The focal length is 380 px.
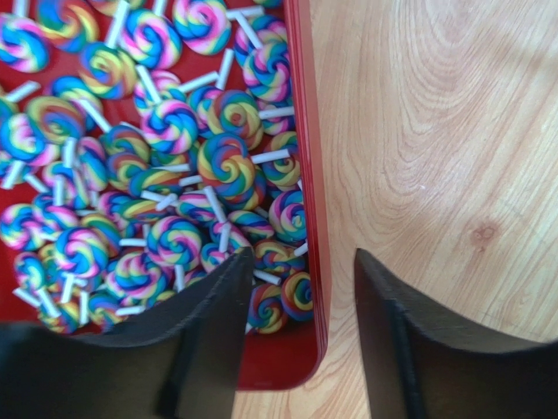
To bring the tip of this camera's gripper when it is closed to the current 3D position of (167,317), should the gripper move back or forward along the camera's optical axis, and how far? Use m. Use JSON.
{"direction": "back", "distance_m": 0.065}

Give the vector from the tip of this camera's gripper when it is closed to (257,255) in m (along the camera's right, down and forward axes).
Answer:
(-0.020, 0.003, 0.043)

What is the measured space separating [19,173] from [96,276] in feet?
0.22

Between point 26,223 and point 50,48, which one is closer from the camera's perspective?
point 50,48

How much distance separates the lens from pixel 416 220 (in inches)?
7.30

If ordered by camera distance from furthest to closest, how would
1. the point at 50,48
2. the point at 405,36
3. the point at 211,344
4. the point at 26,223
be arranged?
the point at 26,223 > the point at 50,48 > the point at 405,36 > the point at 211,344

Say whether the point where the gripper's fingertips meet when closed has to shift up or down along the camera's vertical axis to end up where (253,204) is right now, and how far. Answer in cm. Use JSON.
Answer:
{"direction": "up", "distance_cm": 2.3}

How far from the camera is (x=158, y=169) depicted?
192 millimetres

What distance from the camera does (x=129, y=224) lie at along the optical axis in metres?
0.20

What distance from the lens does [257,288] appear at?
0.644 ft

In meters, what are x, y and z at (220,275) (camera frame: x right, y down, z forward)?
(-0.017, 0.020, 0.113)

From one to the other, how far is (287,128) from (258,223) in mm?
48

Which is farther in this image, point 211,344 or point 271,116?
point 271,116

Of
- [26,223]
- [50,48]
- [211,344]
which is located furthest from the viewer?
[26,223]

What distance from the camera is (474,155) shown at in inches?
6.78

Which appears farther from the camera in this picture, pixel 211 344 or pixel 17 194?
pixel 17 194

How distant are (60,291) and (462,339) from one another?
0.22 m

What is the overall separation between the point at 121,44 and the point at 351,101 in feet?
0.36

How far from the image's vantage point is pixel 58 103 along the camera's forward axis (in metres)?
0.19

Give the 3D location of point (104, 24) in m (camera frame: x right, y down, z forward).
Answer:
(-0.079, -0.084, 0.176)

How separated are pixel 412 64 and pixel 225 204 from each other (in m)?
0.11

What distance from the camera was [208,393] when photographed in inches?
3.32

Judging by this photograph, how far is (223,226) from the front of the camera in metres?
0.19

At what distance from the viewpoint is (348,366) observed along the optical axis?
215 millimetres

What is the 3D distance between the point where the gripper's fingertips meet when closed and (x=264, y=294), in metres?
0.06

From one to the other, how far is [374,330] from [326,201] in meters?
0.09

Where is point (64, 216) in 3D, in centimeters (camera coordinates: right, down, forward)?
(-11.2, 0.4, 20.6)
